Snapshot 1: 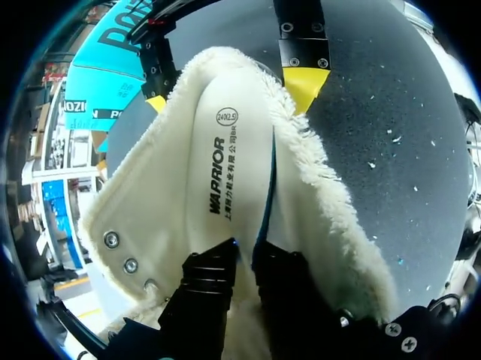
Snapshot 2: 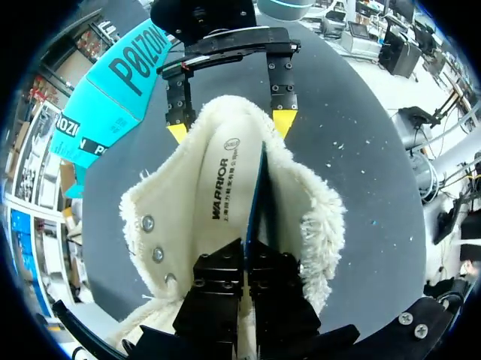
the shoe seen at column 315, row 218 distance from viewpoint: 2.4 inches
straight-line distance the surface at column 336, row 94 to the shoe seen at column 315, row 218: 7.3 inches
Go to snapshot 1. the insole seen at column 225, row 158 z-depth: 3.9 inches
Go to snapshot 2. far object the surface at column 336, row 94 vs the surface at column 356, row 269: the surface at column 336, row 94
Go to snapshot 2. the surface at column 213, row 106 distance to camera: 5.1 inches
